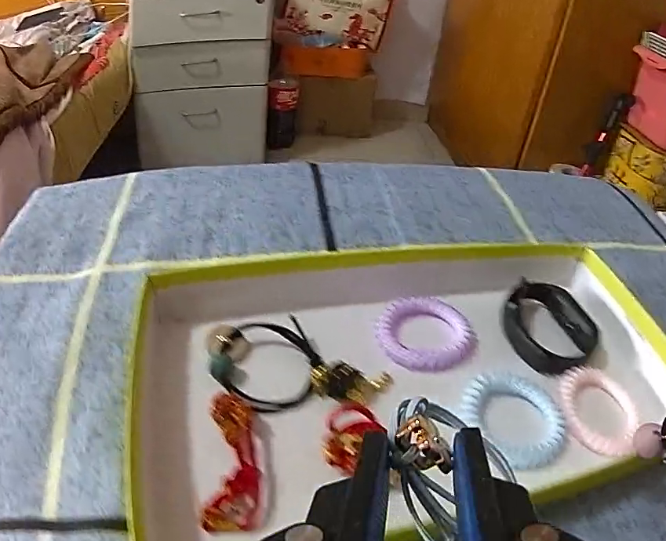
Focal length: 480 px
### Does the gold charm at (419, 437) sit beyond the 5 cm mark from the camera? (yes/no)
yes

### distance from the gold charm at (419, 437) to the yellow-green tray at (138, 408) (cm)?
approx. 12.6 cm

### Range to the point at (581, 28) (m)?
approx. 0.876 m

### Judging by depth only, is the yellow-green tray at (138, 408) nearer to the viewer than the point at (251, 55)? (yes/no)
yes

